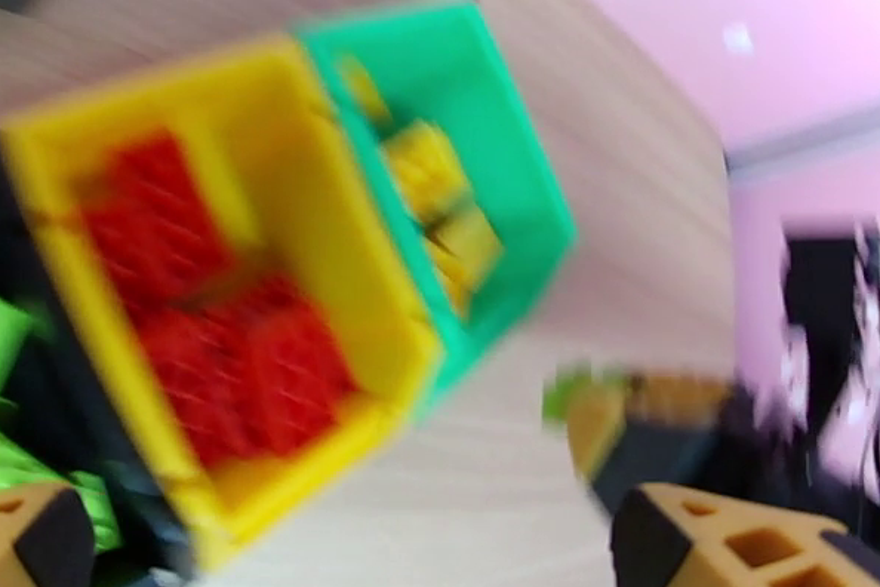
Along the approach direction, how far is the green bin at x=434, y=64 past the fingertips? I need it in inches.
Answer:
10.3 inches.
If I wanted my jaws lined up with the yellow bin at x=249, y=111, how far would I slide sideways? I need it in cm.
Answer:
4.4 centimetres to the left to line up with the yellow bin at x=249, y=111.
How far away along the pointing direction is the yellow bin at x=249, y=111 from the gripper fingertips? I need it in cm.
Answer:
Something like 20.1 centimetres.
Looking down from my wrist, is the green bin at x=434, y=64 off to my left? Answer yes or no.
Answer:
No.
